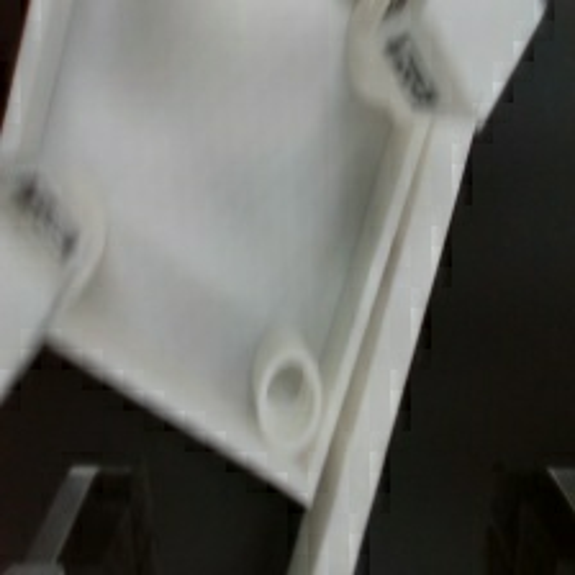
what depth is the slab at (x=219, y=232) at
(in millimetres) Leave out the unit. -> 201
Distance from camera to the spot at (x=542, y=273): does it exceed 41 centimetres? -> No.
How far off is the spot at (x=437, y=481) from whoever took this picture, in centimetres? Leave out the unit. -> 24.5
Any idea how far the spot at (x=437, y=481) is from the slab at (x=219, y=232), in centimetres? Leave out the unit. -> 15.4
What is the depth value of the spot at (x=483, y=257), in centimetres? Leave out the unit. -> 23.1
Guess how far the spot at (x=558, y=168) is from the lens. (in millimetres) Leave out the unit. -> 233
